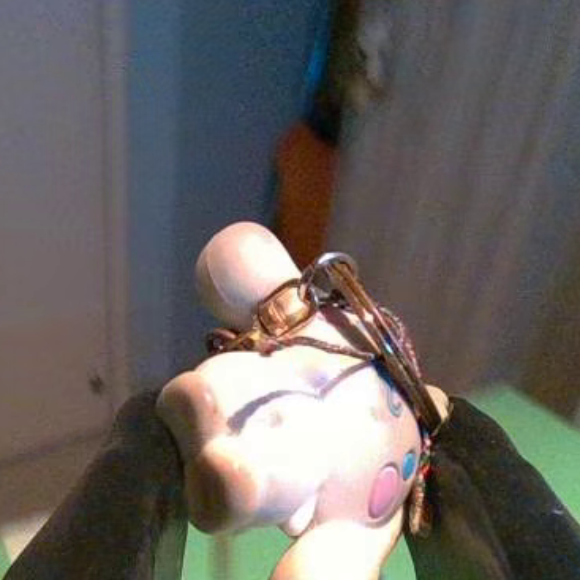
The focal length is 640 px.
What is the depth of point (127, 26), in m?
0.879
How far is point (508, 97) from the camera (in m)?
0.717
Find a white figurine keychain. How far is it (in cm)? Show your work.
Position in the image: (307, 418)
Opposite edges: (159, 405), (422, 479)
Apparent size = √((422 − 159)² + (479 − 405)²) = 273 px
True size ≈ 3.6 cm
Distance from the camera = focal length × true size / apparent size = 640 × 3.6 / 273 = 8.4 cm
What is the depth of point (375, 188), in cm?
89.0
